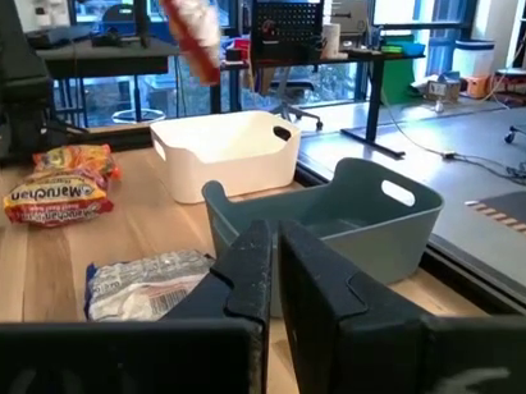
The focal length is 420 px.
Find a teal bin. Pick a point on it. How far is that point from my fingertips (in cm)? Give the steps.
Where the fingertips would meet: pixel (279, 236), depth ≈ 10.9 cm
Teal bin: pixel (371, 212), depth ≈ 46.3 cm
Forward = object depth - fingertip depth = 46.3 - 10.9 = 35.4 cm
Right of the fingertips ≈ 13.7 cm
Down from the fingertips ≈ 3.5 cm
Distance = √(forward² + right² + down²) = √(35.4² + 13.7² + 3.5²) = 38.1 cm
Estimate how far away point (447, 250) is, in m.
0.418
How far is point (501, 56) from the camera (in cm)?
478.3
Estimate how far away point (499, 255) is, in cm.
190.5
